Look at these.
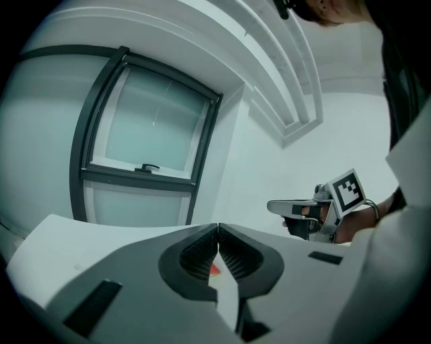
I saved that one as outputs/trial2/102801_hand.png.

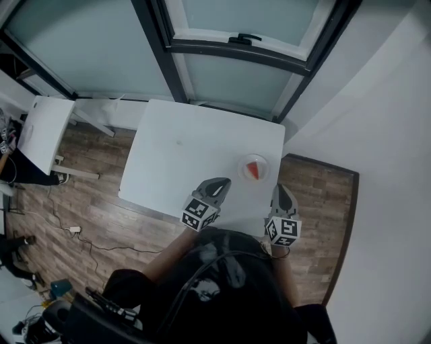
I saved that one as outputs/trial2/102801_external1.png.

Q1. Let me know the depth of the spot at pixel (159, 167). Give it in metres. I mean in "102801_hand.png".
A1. Around 0.700 m.

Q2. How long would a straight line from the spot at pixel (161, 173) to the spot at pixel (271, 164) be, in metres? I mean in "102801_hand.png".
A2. Close to 1.126 m.

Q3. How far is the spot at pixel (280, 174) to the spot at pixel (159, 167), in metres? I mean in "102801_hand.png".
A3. roughly 1.394 m

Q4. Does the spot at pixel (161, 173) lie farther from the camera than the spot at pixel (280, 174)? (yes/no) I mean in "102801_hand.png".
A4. No

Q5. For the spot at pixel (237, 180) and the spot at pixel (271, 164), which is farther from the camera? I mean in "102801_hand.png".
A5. The spot at pixel (271, 164) sits farther back.

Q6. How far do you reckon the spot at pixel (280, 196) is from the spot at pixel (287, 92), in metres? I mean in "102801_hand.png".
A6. ~1.220 m

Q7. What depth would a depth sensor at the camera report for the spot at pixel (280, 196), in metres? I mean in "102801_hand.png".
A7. Roughly 1.184 m from the viewpoint.

